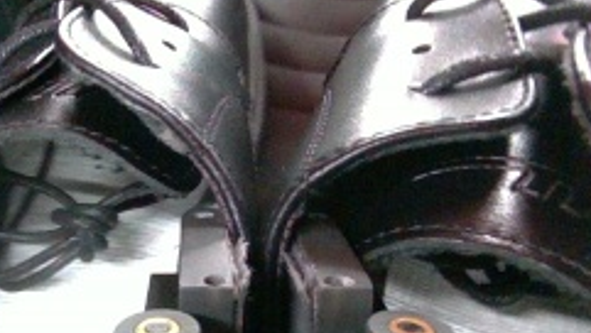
1. Can you tell how far the point at column 322, row 324 is from the camera?
7.5 cm
2. Depth of the point at column 283, row 221 from the viewer?
9.3 cm
3. How far would I have to move to get from the point at column 548, row 204 to the point at column 322, row 324 in a straight line?
4.1 cm
4. I want to know how far the point at column 430, row 184 is from the camera.
9.6 cm
5. How far apart are the point at column 295, row 282 and the point at column 288, row 241 in real space, point to point?
1.1 cm
